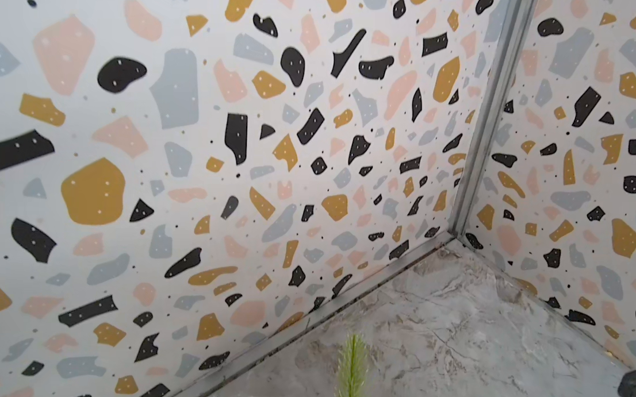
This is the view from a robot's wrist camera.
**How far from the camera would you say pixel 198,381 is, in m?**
0.591 m

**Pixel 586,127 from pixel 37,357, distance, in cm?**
79.1 cm

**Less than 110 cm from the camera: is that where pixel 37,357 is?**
Yes

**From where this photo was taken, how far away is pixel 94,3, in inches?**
12.7 in

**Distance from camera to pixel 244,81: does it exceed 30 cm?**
Yes

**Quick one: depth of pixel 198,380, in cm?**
59.5 cm

